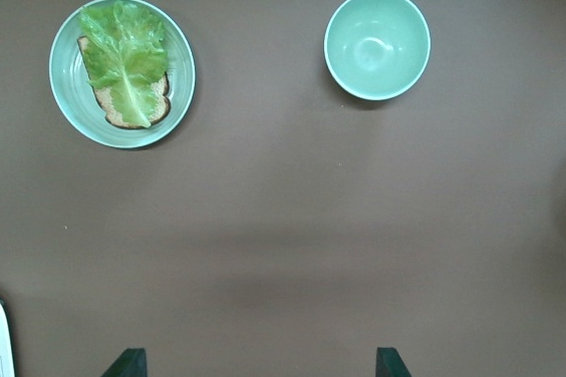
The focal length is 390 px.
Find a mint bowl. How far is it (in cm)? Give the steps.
Pixel: (376, 37)
Opposite edges: (324, 45), (430, 45)
Apparent span = 430 - 324 = 106 px
Real span ~ 13.7 cm
Distance = focal length * real span / apparent span = 390 * 13.7 / 106 = 50.4 cm
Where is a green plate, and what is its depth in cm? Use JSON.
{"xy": [73, 92], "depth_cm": 53.9}
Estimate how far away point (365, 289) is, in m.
0.586
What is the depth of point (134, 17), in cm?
51.0
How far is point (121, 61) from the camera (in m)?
0.509
